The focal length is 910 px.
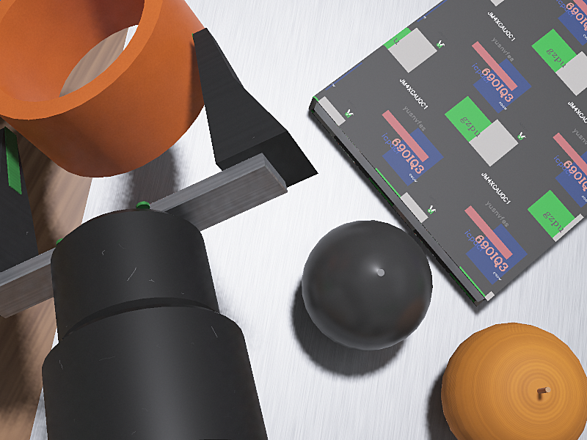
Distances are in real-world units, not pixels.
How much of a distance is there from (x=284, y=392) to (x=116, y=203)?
136 millimetres

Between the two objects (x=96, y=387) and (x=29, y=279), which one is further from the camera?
(x=29, y=279)

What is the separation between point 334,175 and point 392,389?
4.81 inches

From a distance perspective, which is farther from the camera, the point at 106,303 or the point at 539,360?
the point at 539,360

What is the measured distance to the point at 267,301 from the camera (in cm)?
49.1

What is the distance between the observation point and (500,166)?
0.51 meters

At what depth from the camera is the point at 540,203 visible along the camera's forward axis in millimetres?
504

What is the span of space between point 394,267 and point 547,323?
0.402 ft

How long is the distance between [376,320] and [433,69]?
16.0 centimetres

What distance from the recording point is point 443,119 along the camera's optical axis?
509 mm

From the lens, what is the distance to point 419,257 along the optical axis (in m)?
0.45

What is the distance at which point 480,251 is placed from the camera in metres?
0.49

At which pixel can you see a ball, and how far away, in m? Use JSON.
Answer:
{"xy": [367, 285], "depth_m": 0.432}

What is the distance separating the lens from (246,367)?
30.4 centimetres

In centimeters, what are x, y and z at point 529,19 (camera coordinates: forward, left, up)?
(53.1, -13.8, 11.7)

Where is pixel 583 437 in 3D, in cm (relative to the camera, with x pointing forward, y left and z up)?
(49.4, -15.7, -11.8)

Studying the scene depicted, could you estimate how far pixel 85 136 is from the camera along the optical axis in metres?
0.37

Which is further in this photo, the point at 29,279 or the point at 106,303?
the point at 29,279
